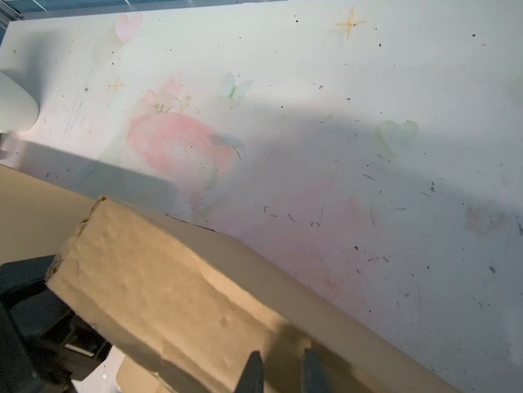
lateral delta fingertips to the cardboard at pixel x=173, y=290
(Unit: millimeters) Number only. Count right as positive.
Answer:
-44
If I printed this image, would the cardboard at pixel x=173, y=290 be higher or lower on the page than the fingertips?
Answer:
higher
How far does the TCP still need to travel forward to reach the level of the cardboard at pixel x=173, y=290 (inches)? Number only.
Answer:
1
